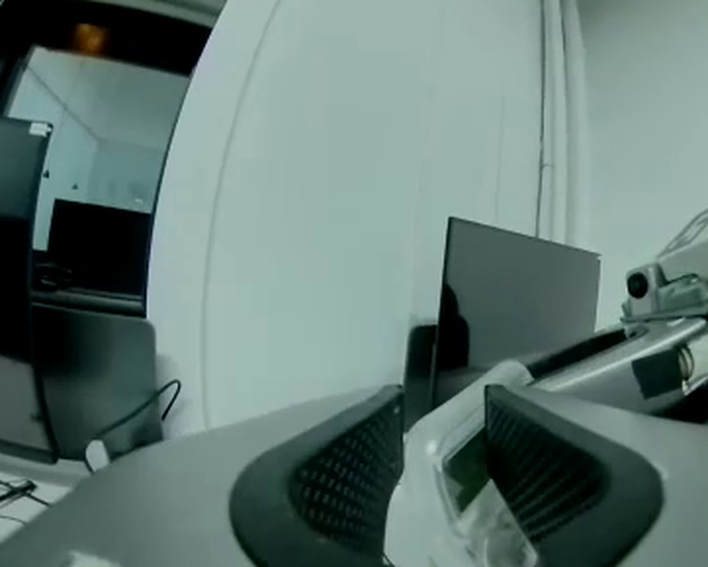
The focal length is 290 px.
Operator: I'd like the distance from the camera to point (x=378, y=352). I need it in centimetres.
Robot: 70.8 centimetres.
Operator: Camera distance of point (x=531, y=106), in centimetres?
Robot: 87.6 centimetres.
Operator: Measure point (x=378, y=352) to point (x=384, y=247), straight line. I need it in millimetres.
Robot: 251 millimetres.
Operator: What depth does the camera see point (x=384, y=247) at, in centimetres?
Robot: 69.2 centimetres.
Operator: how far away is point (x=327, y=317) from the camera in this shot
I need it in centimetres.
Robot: 65.3 centimetres.
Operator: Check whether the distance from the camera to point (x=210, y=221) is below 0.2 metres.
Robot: No.
